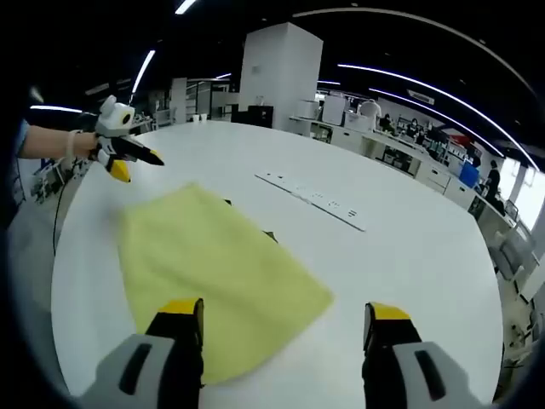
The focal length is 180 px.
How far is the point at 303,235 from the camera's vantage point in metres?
0.28

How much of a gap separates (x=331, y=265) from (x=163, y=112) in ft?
17.95

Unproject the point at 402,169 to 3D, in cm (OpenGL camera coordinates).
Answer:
(299.0, 123.7, -362.6)

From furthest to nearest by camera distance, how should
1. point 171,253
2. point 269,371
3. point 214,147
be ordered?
1. point 214,147
2. point 171,253
3. point 269,371

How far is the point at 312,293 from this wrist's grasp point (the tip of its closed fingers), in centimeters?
7.5

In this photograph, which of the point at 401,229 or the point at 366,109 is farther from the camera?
the point at 366,109

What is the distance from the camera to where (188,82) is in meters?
3.90

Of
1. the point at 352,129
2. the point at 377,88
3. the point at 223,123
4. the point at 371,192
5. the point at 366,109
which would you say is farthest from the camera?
the point at 377,88

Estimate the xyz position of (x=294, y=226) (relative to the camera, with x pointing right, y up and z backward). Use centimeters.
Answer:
(2.0, -1.3, -29.8)

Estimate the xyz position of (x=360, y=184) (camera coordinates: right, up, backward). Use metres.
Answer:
(0.229, 0.100, -0.484)

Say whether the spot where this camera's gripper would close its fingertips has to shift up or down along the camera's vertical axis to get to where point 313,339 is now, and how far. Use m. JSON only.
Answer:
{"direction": "down", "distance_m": 0.067}

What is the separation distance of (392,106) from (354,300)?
6.70 m

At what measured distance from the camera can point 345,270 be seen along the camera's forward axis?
22.9 cm

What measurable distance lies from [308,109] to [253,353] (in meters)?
2.67

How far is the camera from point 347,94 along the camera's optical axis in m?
4.59

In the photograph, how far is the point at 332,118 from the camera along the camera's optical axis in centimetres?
203.9

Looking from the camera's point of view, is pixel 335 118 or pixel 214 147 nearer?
pixel 214 147

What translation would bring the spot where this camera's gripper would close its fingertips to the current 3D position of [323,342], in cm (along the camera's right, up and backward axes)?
(3.0, -7.0, -2.0)

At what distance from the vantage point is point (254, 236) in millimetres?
260

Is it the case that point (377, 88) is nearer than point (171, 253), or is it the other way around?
point (171, 253)

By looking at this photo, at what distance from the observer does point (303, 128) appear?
2808 millimetres

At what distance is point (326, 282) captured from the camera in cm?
21.1

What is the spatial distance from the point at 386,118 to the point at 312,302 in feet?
21.52

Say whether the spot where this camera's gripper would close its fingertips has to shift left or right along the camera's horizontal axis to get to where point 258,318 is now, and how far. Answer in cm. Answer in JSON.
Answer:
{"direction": "left", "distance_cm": 3.5}

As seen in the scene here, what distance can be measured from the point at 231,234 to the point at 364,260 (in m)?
0.20

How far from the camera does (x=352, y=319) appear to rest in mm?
169

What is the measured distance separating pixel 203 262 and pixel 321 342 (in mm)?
169
